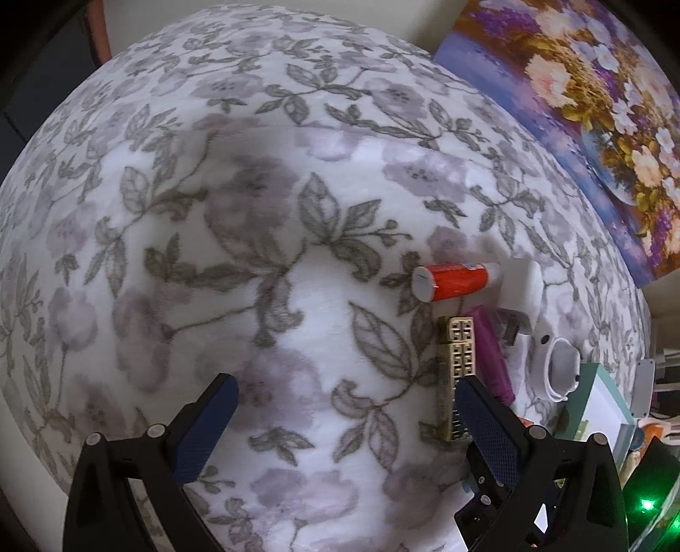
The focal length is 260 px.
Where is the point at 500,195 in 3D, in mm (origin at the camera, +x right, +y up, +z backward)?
(143, 95, -194)

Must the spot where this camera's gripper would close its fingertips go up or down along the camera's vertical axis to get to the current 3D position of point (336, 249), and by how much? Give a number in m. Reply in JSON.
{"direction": "up", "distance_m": 0.065}

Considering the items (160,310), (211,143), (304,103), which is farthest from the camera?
(304,103)

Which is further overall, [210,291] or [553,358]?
[553,358]

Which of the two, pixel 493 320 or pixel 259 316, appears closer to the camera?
pixel 259 316

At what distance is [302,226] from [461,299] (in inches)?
4.57

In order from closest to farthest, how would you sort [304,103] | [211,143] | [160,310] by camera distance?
[160,310]
[211,143]
[304,103]

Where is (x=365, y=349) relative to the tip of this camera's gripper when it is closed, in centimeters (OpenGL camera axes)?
(1.2, 0.6, -1.8)

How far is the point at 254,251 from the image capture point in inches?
5.71

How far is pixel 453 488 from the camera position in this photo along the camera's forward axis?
14.2 centimetres

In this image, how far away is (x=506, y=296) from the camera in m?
0.151

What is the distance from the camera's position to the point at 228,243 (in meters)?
0.143

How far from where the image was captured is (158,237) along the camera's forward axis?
13.3 centimetres

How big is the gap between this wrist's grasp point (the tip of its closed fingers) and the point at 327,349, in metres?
0.018

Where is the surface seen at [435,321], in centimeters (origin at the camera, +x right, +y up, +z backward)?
(5.9, -1.5, -16.1)

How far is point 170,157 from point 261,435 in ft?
0.661

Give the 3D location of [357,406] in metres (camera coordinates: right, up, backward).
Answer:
(0.008, -0.062, -0.141)

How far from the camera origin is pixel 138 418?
11.0 cm

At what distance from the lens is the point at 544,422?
16.7 cm

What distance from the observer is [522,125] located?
24.7 cm

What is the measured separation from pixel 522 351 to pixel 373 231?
15.2cm

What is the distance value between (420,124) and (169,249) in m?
0.230

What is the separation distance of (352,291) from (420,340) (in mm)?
52

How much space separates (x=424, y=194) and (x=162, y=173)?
19.7cm

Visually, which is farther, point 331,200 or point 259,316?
point 331,200

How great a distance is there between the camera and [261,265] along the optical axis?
145 millimetres

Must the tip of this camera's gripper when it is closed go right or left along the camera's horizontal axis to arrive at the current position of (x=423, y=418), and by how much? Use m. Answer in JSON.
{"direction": "right", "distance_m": 0.050}
